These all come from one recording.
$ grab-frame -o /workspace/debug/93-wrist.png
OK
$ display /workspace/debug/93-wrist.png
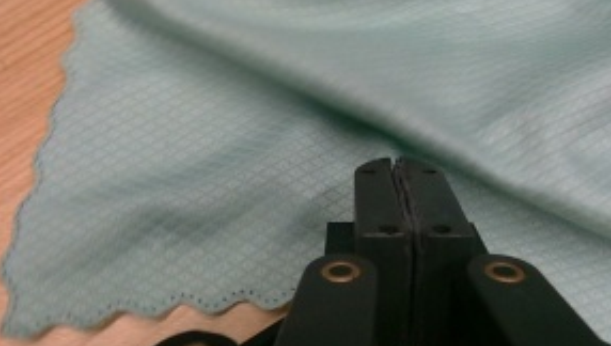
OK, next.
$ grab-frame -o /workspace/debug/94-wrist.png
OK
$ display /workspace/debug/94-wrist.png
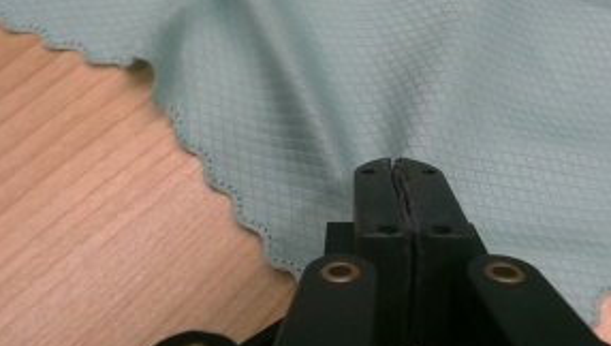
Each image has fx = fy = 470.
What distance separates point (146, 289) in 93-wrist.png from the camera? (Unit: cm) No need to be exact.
About 11 cm
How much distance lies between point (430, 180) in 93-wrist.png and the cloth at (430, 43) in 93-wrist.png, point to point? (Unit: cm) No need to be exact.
About 4 cm
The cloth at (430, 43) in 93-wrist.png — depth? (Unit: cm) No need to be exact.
About 12 cm
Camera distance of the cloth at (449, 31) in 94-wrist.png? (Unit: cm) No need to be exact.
About 14 cm
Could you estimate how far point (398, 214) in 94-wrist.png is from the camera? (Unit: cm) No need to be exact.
About 8 cm
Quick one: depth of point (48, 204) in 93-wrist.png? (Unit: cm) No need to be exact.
About 12 cm
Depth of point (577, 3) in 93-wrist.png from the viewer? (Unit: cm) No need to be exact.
About 13 cm
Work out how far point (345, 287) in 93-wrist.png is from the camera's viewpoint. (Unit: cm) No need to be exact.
About 7 cm
